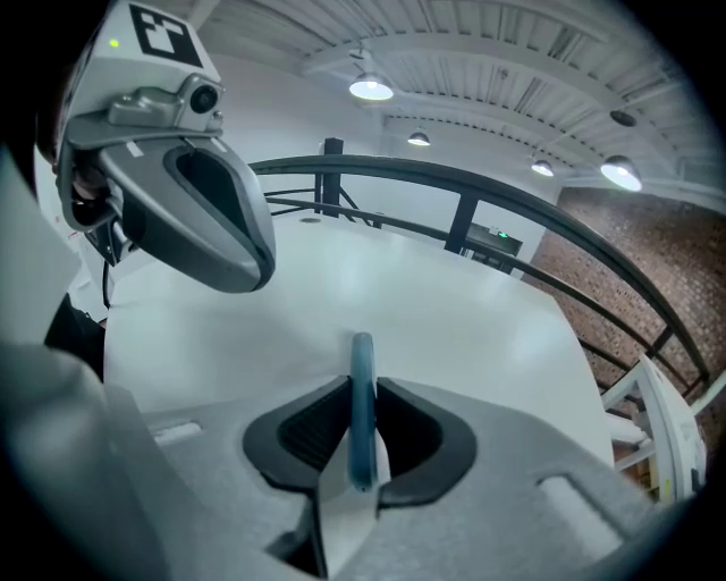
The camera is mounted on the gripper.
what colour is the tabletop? the tabletop is white.
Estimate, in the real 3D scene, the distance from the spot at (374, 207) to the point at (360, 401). 4.911 m
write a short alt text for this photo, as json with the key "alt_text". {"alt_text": "fisheye view from a gripper holding a slim blue object over a white table, with another gripper at the left"}
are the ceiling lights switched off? no, they're on
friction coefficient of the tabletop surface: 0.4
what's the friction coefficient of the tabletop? it's 0.4
